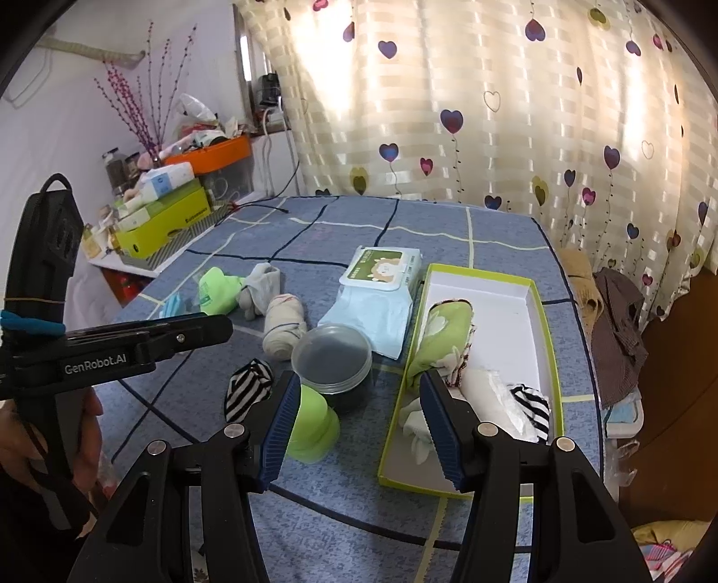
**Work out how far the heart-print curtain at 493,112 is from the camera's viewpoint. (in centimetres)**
45.4 centimetres

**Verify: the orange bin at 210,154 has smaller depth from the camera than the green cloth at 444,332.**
no

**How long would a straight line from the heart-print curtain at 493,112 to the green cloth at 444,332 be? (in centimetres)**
54.9 centimetres

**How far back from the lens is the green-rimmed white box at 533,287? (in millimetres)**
317 millimetres

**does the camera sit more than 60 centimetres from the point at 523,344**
no

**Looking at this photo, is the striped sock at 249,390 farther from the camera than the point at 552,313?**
no

